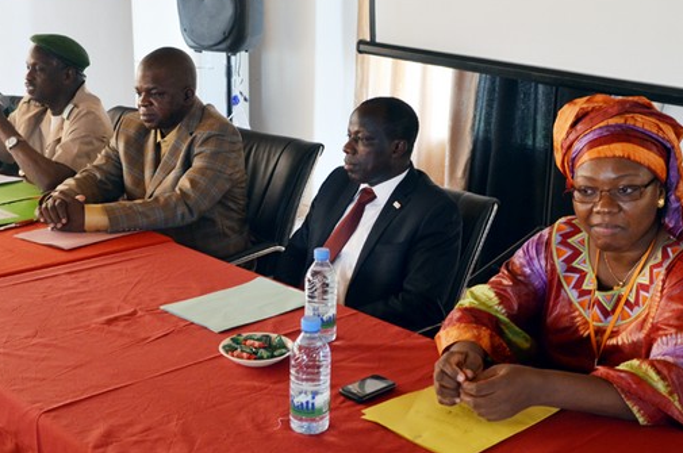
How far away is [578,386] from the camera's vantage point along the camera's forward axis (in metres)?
1.43

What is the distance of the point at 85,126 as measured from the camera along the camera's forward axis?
3.21 meters

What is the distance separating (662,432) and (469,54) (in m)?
2.02

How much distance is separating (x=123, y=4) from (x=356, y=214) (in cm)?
356

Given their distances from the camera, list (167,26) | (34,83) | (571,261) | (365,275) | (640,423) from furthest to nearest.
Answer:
(167,26) → (34,83) → (365,275) → (571,261) → (640,423)

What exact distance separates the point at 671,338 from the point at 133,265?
4.37 ft

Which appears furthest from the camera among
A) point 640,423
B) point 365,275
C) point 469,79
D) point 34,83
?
point 469,79

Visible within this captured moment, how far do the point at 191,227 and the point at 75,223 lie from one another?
37cm

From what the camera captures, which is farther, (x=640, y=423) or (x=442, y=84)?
(x=442, y=84)

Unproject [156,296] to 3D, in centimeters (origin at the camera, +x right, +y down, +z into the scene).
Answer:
(-42, 16, 201)

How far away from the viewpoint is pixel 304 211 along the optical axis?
5.25 meters

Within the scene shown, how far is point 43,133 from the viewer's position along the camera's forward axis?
3.43 metres

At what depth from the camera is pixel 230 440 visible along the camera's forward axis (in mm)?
1351

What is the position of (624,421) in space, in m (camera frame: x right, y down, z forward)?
(0.46, 0.31, 1.44)

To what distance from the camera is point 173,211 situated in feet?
8.53

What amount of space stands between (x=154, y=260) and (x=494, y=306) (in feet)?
3.16

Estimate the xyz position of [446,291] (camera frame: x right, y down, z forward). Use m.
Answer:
(0.27, 0.17, 2.28)

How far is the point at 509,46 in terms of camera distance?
10.0ft

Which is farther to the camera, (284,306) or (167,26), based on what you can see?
(167,26)

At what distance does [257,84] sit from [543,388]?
4148 mm

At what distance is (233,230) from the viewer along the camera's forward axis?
2819 millimetres

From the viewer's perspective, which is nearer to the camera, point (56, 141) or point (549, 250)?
point (549, 250)

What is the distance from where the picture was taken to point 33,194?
2978 mm
